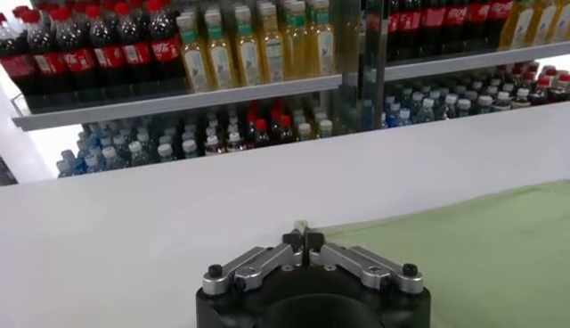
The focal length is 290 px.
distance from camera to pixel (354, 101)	33 in.
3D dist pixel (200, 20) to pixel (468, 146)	29 in.
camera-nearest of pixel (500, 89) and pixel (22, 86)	Pixel (22, 86).
